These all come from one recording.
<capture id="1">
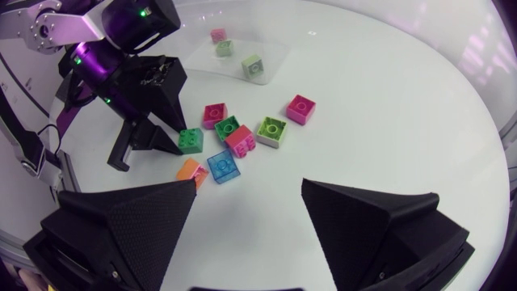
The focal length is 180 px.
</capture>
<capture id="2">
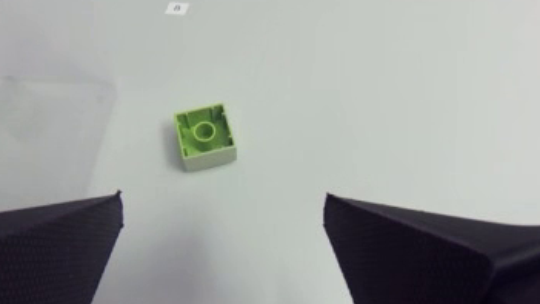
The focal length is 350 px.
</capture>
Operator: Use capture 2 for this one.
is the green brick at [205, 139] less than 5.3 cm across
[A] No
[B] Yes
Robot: B
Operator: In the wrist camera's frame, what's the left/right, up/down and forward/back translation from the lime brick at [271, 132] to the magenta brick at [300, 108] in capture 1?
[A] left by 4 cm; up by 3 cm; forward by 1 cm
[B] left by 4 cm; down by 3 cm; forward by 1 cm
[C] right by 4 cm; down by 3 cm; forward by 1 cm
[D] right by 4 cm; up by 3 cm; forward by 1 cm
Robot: D
